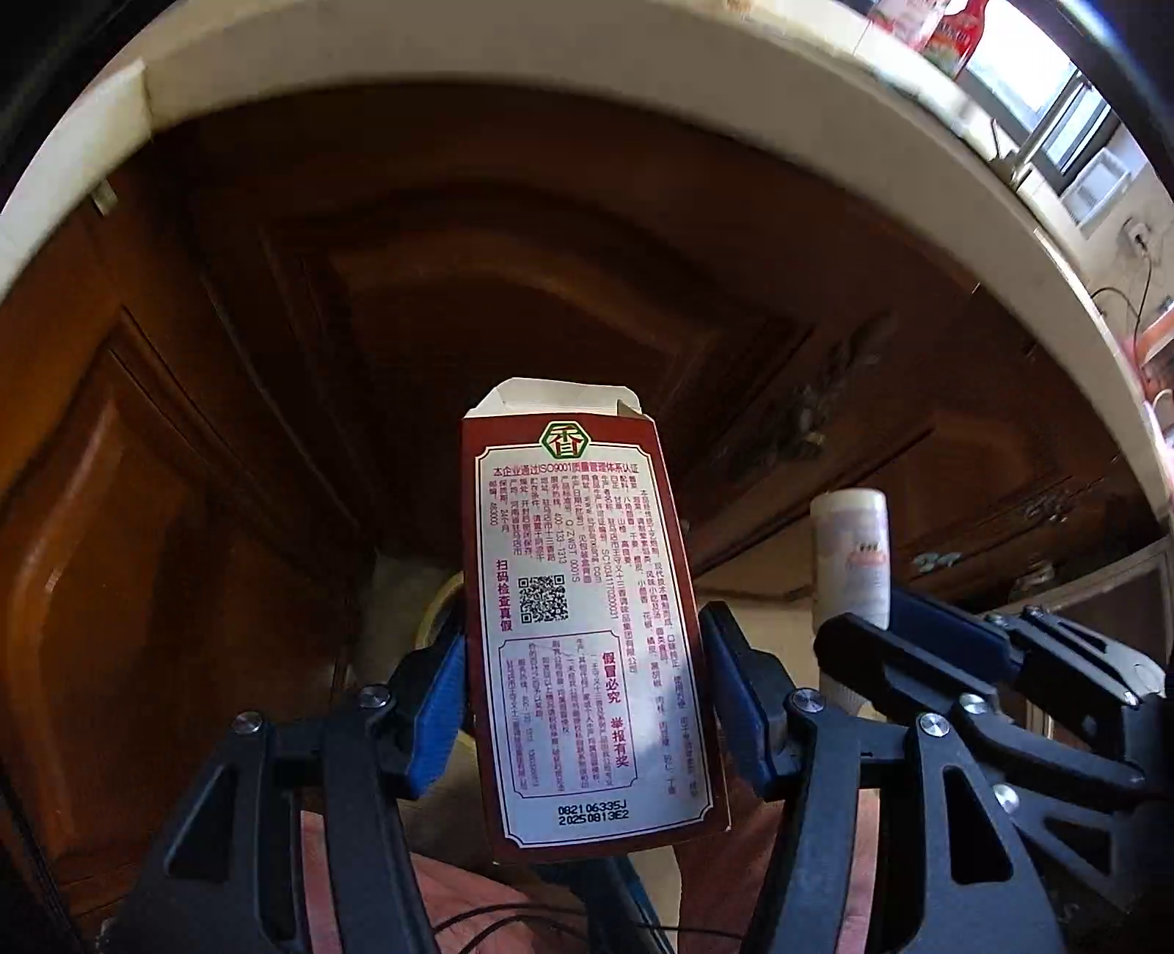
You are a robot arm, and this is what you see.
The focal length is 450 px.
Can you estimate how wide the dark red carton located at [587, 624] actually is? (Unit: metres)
Roughly 0.052 metres.
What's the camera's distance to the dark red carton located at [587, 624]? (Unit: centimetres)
Its depth is about 9.5 centimetres.
